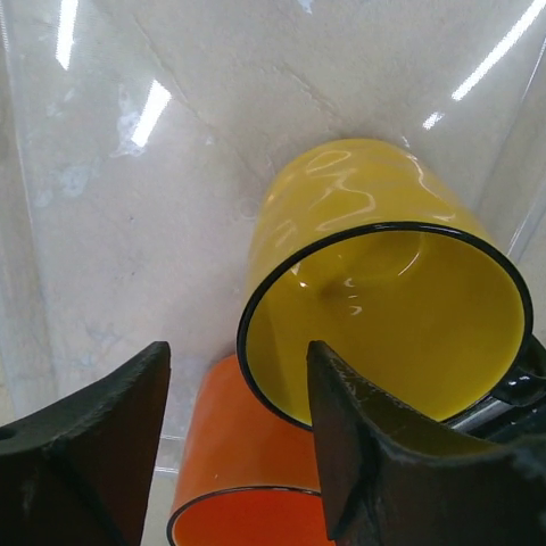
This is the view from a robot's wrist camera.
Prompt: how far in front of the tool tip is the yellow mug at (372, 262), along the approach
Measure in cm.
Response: Looking down the gripper's axis, the fingertips are behind the yellow mug at (372, 262) by 6.6 cm.

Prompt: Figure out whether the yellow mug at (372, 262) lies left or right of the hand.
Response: With the gripper as reference, the yellow mug at (372, 262) sits to the right.

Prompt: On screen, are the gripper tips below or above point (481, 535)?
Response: The gripper tips appear above point (481, 535) in the image.

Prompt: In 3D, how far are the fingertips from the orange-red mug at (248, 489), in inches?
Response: Measured at the fingertips, my distance to the orange-red mug at (248, 489) is 2.5 in.

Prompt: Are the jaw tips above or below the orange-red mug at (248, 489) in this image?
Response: In the image, the jaw tips are above the orange-red mug at (248, 489).

